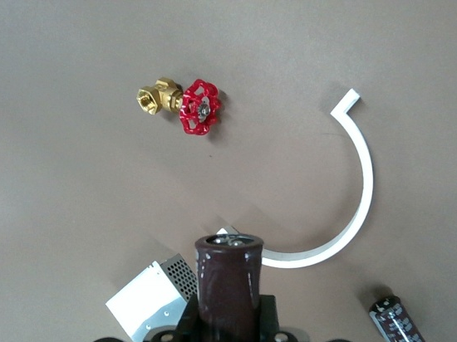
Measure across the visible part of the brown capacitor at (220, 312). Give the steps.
Physical size ≈ 2.5 cm
Opposite edges: (199, 312), (258, 312)
Apparent size = 258 - 199 = 59 px
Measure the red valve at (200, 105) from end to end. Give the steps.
Physical size ≈ 4.6 cm
Opposite edges: (195, 134), (205, 82)
Apparent size = sqrt((205 - 195)^2 + (134 - 82)^2) = 53 px
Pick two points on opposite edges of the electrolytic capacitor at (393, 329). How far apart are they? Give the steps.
Physical size ≈ 2.8 cm
Opposite edges: (383, 336), (411, 319)
Apparent size = sqrt((411 - 383)^2 + (336 - 319)^2) = 33 px
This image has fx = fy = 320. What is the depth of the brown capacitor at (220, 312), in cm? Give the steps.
Depth = focal length * physical size / apparent size = 320 * 2.5 / 59 = 13.6 cm
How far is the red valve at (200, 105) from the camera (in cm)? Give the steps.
Depth = focal length * physical size / apparent size = 320 * 4.6 / 53 = 27.8 cm
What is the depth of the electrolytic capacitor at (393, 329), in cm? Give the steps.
Depth = focal length * physical size / apparent size = 320 * 2.8 / 33 = 27.2 cm
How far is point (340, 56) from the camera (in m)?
0.277
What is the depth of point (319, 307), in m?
0.326
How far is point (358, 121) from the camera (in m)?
0.282
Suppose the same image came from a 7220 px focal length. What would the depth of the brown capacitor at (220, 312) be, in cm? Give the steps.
Depth = focal length * physical size / apparent size = 7220 * 2.5 / 59 = 305.9 cm
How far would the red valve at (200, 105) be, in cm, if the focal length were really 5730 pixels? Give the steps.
Depth = focal length * physical size / apparent size = 5730 * 4.6 / 53 = 497.3 cm
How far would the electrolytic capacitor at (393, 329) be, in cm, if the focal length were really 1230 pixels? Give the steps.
Depth = focal length * physical size / apparent size = 1230 * 2.8 / 33 = 104.4 cm
